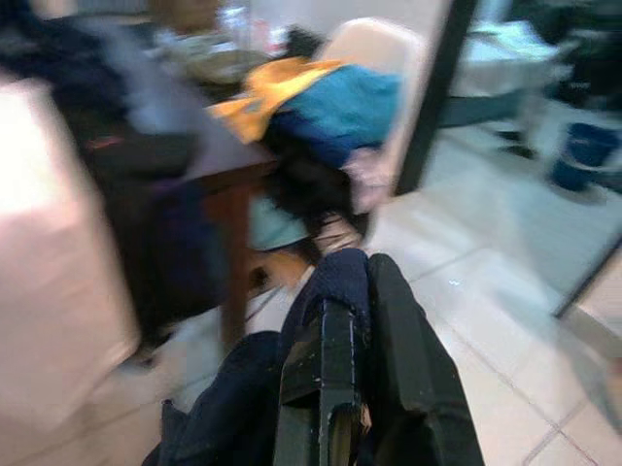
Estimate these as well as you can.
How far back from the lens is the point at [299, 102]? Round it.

26 inches or so.

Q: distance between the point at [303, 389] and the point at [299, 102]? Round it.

Estimated: 26 inches.

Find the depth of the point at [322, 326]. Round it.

Somewhere near 3 inches.

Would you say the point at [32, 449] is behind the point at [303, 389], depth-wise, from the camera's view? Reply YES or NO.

YES

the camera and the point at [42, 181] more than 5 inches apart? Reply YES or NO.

YES

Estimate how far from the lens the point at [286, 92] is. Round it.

The point at [286, 92] sits about 26 inches away.

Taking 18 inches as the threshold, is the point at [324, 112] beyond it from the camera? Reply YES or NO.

YES

